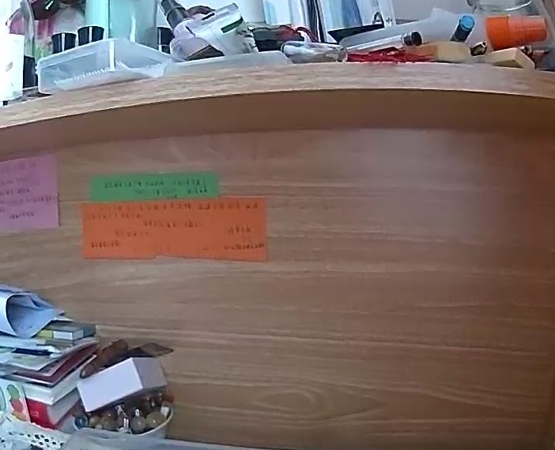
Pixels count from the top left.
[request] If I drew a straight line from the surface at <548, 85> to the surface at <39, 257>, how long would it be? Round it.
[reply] about 0.53 m
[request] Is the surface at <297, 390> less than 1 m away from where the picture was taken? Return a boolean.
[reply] true
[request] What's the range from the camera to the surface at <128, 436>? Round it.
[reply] about 0.37 m
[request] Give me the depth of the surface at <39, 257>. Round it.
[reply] about 0.53 m
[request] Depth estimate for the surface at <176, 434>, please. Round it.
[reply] about 0.52 m
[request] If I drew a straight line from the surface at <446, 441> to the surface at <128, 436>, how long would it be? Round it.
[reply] about 0.34 m
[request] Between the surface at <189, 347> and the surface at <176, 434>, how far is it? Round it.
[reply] about 0.11 m
